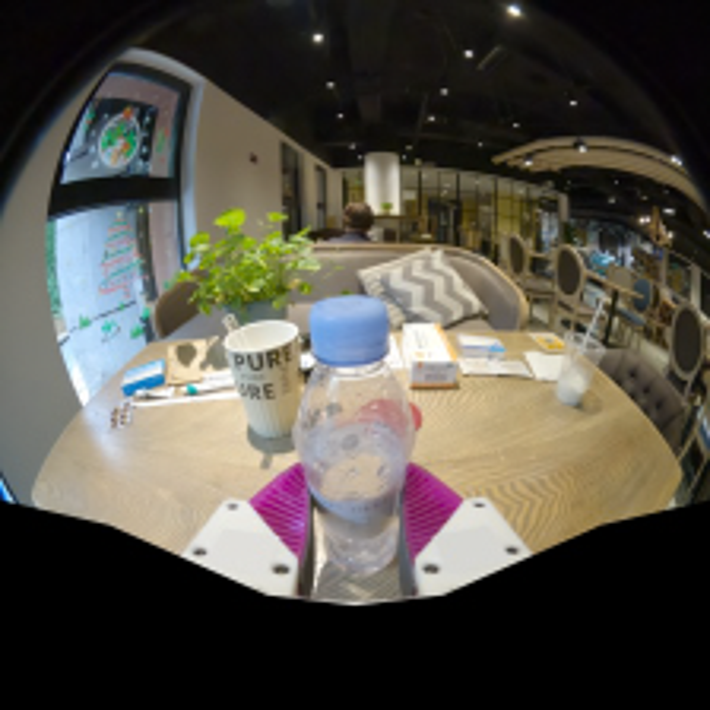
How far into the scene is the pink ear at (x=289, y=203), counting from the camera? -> I can't see the pink ear here.
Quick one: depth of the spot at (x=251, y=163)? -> 212.8 cm
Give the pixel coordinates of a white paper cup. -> (x=264, y=378)
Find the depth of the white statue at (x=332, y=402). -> The camera can't see the white statue from here.
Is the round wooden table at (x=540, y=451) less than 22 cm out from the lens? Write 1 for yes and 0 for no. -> 0
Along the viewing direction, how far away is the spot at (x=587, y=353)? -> 32.0 cm
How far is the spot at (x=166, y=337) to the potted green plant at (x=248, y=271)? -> 105.1 cm
